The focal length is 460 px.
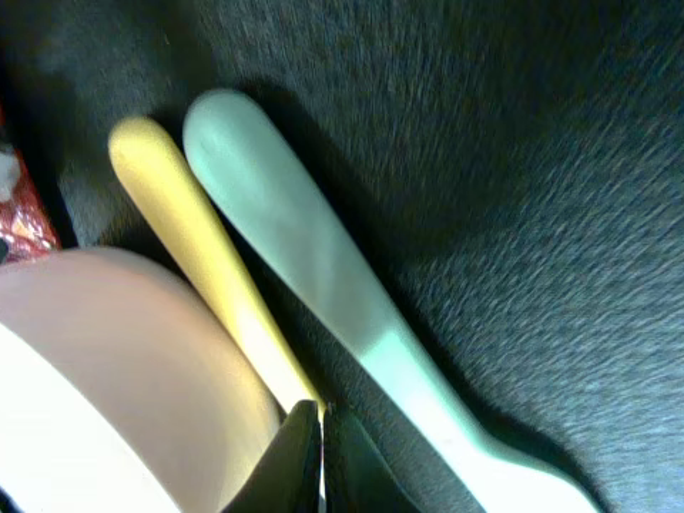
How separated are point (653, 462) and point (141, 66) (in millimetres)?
133

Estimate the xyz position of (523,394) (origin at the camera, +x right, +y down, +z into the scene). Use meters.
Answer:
(0.037, 0.028, 0.096)

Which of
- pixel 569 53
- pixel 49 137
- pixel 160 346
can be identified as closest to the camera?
pixel 569 53

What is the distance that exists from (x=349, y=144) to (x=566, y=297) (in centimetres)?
4.7

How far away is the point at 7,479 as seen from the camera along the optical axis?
0.520ft

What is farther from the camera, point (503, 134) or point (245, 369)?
point (245, 369)

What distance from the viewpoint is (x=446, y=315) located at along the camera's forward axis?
9.5 centimetres

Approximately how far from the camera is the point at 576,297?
0.267 ft

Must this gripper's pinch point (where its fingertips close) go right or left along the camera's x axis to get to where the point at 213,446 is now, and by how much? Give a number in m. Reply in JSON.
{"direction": "left", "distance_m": 0.024}

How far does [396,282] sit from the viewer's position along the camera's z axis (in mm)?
97

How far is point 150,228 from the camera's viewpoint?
128mm

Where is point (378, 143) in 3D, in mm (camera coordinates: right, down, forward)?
(7, -21, 85)

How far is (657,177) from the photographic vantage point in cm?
6.7

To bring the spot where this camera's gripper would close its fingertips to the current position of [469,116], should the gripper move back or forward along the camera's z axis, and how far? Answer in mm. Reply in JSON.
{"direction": "back", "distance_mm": 20}

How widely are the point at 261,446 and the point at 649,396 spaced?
86mm

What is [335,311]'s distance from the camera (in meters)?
0.098

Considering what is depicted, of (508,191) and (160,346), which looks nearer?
(508,191)

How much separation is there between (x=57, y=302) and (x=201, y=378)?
0.119 ft

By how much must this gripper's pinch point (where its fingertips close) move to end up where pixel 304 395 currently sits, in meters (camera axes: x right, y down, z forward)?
(-0.005, 0.001, 0.024)

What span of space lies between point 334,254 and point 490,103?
4.0cm

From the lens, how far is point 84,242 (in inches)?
5.86

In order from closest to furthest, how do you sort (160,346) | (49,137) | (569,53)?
(569,53) < (160,346) < (49,137)

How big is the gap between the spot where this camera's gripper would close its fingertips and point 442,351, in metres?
0.030

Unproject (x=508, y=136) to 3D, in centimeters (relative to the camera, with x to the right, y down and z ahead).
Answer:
(2.6, -1.9, 7.4)

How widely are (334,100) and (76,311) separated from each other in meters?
0.072

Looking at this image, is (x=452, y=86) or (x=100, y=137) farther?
(x=100, y=137)

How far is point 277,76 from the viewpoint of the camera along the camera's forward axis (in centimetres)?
8.7
